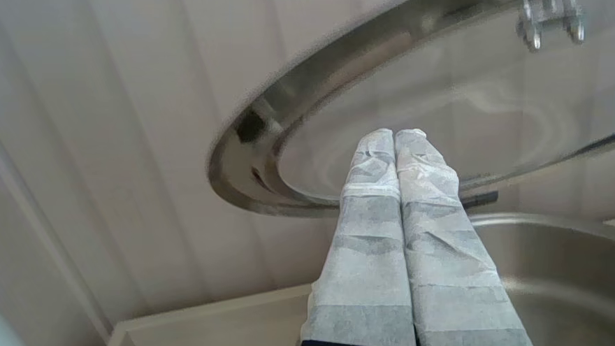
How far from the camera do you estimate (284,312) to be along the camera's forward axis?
1.685ft

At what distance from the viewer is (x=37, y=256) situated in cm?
49.2

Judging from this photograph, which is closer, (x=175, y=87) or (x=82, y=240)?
(x=175, y=87)

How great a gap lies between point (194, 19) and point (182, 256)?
26.1 cm

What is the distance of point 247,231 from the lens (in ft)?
1.67

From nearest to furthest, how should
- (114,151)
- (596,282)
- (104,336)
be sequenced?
1. (596,282)
2. (114,151)
3. (104,336)

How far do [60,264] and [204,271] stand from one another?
0.482ft

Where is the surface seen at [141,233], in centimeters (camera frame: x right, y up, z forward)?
(-17.5, -6.4, 50.6)

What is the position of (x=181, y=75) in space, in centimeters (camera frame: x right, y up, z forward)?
(-11.1, 8.7, 41.9)

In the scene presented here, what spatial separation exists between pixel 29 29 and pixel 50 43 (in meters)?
0.02

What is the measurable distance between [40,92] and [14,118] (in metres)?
0.04

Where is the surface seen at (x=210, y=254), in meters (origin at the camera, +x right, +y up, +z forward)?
(-0.106, -0.090, 0.523)

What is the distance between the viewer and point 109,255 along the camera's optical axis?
0.52 meters

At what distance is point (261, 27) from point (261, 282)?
292 mm

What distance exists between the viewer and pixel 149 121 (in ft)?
1.45

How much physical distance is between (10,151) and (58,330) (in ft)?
0.63

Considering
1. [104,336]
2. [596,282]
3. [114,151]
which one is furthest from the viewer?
[104,336]

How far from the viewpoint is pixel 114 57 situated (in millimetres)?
411

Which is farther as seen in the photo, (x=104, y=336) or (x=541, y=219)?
(x=104, y=336)

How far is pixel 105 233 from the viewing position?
50.5 cm

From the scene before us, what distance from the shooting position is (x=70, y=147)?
0.45 metres

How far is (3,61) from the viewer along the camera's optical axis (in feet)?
1.35

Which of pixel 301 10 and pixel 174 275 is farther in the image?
pixel 174 275
